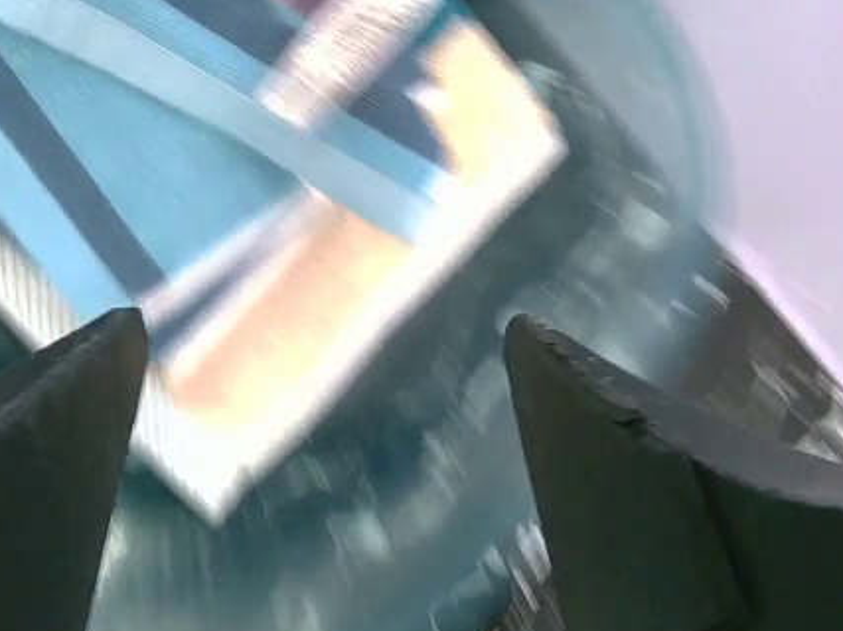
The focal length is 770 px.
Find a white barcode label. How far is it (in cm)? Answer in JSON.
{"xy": [378, 6], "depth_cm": 21.1}
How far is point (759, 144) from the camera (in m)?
0.294
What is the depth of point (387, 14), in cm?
21.1
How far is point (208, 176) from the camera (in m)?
0.228
